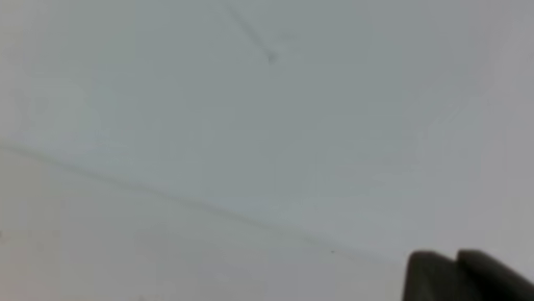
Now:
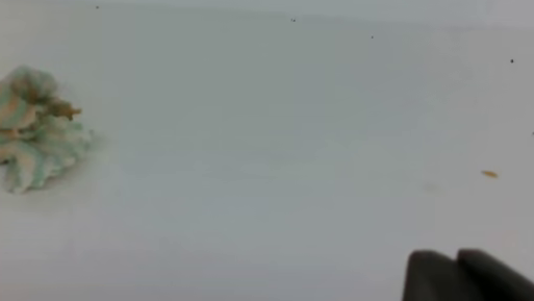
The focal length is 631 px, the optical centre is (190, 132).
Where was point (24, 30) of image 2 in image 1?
[258, 272]
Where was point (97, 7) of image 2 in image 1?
[325, 253]
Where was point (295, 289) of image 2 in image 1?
out of view
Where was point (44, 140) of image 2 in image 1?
out of view
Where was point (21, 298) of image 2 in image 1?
out of view
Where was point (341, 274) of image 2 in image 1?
out of view
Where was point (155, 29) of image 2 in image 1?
[375, 296]
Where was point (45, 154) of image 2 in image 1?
out of view
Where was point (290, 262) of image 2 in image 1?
out of view
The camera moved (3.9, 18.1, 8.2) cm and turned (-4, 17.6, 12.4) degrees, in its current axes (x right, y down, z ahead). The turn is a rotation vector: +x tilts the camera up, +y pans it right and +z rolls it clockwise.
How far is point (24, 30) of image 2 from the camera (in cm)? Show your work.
Match in image 1: (258, 272)
Lens distortion: small
With the camera's turn undone = (258, 272) rotated by (4, -17.6, -12.4) degrees = (88, 231)
Shift in y = 231 - 30 = 201 px
Pixels from centre = 231 - 132 = 99 px
Depth = (focal length * move down - pixels from centre * move ahead) / shift = (631 * 18.1 - 99 * 8.2) / 201 = (11421.1 - 811.8) / 201 = 10609.3 / 201 = 52.8 cm
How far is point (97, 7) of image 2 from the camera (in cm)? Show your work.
Match in image 1: (325, 253)
Lens distortion: small
With the camera's turn undone = (325, 253) rotated by (4, -17.6, -12.4) degrees = (147, 196)
Shift in y = 196 - 7 = 189 px
Pixels from centre = 196 - 132 = 64 px
Depth = (focal length * move down - pixels from centre * move ahead) / shift = (631 * 18.1 - 64 * 8.2) / 189 = (11421.1 - 524.8) / 189 = 10896.3 / 189 = 57.7 cm
